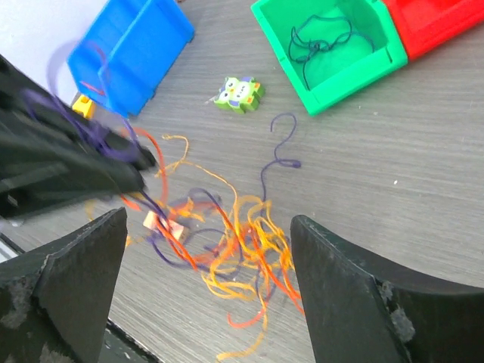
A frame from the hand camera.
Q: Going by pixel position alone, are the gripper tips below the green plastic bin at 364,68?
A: yes
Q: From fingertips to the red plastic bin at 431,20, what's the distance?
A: 362 millimetres
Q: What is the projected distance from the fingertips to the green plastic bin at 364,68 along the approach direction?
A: 255 millimetres
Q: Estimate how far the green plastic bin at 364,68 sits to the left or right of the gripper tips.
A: 174 millimetres to the right
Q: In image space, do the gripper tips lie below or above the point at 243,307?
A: above
